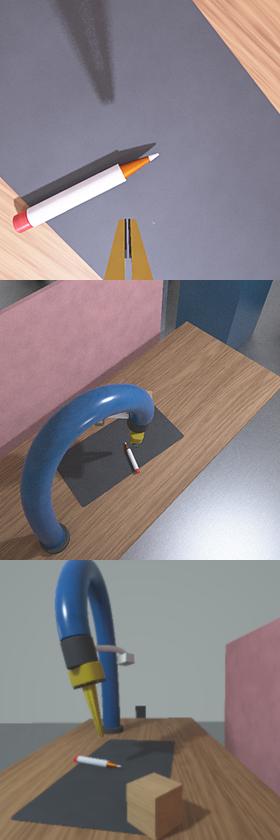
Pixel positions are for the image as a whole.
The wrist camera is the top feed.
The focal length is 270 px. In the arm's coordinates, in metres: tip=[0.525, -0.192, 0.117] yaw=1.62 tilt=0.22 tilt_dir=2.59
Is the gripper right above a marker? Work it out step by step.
Marker: at (77, 194)
Spot straight below the gripper: (116, 181)
Offset right in the image ≈ -0.032 m
Offset up in the image ≈ -0.002 m
Image right, in the arm's axes = (cos(yaw), sin(yaw)) = (cos(1.62), sin(1.62)) = (-0.049, 0.999)
Image up, in the arm's axes = (-sin(yaw), cos(yaw)) = (-0.999, -0.049)
Move = offset right × image right + offset up × image up = -0.032 × (-0.049, 0.999) + (-0.002) × (-0.999, -0.049) = (0.004, -0.032) m
Goal = tip + move = (0.525, -0.192) + (0.004, -0.032) = (0.529, -0.224) m
Distance to move = √(0.004² + (-0.032)²) = 0.032 m
Lined up (within 0.02 m)? 0.032 ≥ 0.02, so no
